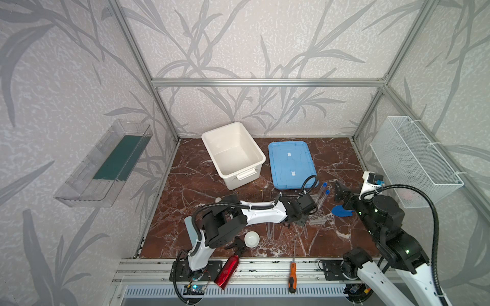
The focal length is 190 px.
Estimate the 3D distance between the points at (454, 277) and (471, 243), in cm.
16.0
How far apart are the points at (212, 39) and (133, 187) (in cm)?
76.2
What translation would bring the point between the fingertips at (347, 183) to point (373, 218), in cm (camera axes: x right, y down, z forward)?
-2.0, 6.3, -18.9
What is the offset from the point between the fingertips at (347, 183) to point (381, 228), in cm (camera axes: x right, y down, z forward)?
-0.7, 8.4, -20.2
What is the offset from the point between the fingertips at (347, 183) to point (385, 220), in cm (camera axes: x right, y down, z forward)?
-0.5, 6.0, -21.2
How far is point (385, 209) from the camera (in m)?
0.469
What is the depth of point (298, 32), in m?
0.813
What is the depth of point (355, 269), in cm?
64.9
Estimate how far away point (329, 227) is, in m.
0.868
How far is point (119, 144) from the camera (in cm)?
75.9
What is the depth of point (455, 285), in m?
0.651
